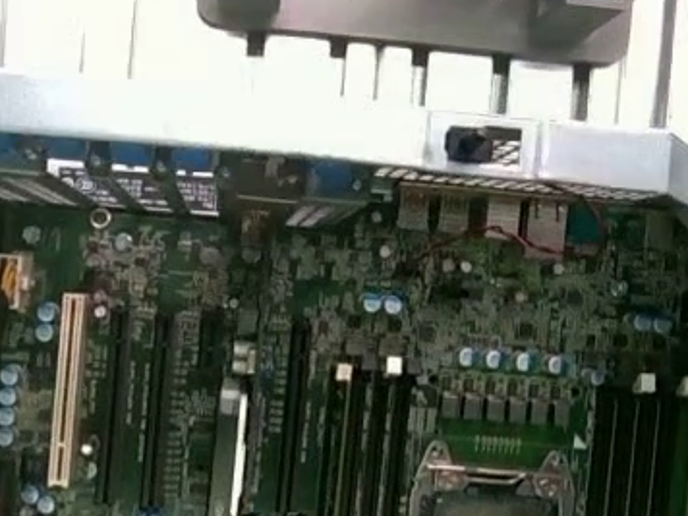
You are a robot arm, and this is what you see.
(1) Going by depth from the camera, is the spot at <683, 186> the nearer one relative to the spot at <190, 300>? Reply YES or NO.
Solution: YES.
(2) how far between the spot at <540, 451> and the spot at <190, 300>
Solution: 17.6 cm.
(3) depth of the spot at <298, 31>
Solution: 37.0 cm.
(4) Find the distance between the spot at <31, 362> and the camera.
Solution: 32.8 cm.
